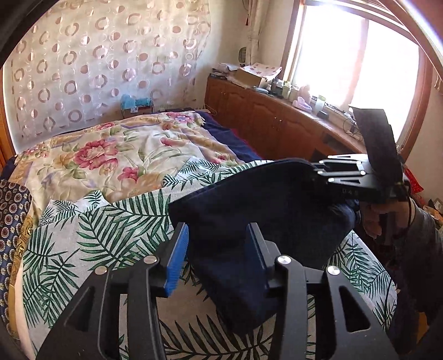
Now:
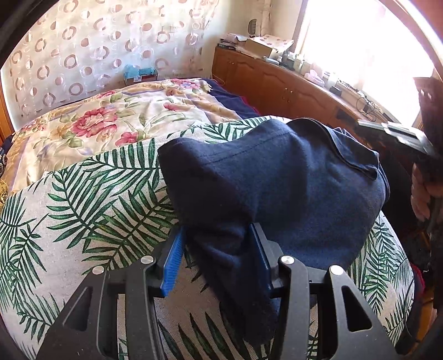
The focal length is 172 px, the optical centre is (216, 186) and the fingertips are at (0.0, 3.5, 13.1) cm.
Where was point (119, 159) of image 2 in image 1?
[135, 207]
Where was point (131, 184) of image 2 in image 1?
[148, 227]
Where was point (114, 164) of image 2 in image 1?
[132, 211]
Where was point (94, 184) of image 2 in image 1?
[118, 226]
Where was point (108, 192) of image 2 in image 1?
[131, 234]
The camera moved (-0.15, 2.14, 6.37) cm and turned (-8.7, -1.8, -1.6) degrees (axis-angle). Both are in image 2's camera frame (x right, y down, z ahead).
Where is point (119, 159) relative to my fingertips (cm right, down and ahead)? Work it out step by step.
In image 1: (135, 207)
Lens distortion: too large to triangulate
Depth by eye ≈ 16.2 cm
Right of the camera ≈ -10.5 cm
Down from the camera ≈ -3.0 cm
From the fingertips = (right, down, depth) − fingertips = (-10.5, -3.0, 16.2) − (0.0, 3.5, 13.1) = (-10.5, -6.5, 3.1) cm
Between the fingers? no
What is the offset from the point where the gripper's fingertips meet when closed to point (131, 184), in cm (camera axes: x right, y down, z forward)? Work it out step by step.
In image 1: (148, 227)
Lens distortion: small
With the camera's turn undone = (148, 227) rotated by (8.7, 1.8, 1.6) degrees = (155, 198)
Disparity in x = 155 − 131 = 24 px
Pixels from centre = 155 − 216 = -61 px
Depth = (focal length × move right − pixels from centre × move ahead) / disparity = (172 × (-0.15) − (-61) × 6.37) / 24 = (-25.8 − (-388.57)) / 24 = 362.77 / 24 = 15.1 cm
Right of the camera ≈ -8.2 cm
Down from the camera ≈ -0.3 cm
From the fingertips = (right, down, depth) − fingertips = (-8.2, -0.3, 15.1) − (0.0, 3.5, 13.1) = (-8.2, -3.8, 2.0) cm
Between the fingers? no
